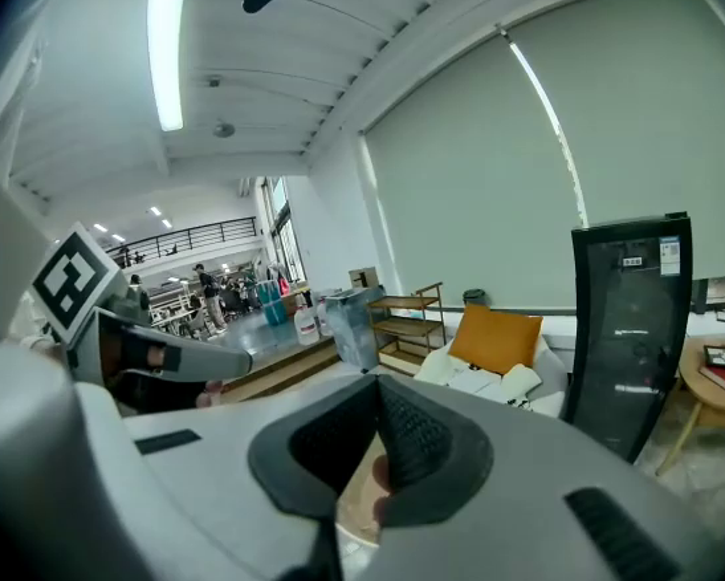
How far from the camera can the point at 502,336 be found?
100.1 centimetres

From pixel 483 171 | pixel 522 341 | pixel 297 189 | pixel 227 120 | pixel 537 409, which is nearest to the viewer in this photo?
pixel 537 409

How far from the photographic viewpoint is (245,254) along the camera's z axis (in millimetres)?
6297

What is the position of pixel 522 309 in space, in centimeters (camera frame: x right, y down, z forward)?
(116.5, 15.8, 119.2)

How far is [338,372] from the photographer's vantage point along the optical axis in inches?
79.83

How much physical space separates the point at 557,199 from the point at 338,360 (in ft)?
8.052

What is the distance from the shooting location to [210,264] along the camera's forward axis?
5660 mm

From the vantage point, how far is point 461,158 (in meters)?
1.194

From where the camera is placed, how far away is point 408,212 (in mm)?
1759

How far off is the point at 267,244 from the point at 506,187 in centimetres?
652.6

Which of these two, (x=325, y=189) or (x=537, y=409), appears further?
(x=325, y=189)

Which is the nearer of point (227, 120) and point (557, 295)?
point (557, 295)

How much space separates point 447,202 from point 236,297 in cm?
618.3

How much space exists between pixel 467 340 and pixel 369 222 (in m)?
1.441

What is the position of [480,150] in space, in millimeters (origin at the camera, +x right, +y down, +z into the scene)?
(810, -984, 1064)

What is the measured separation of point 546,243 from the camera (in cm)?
94.2

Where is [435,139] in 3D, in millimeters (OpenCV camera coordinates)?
(565, -1217, 1293)

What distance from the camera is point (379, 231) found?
2035 mm

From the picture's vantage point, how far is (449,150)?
123.8cm

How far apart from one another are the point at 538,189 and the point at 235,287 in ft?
23.207

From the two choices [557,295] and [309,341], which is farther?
[309,341]

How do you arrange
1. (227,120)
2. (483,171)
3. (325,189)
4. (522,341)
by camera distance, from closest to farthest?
(522,341) < (483,171) < (227,120) < (325,189)

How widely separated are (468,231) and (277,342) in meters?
2.634
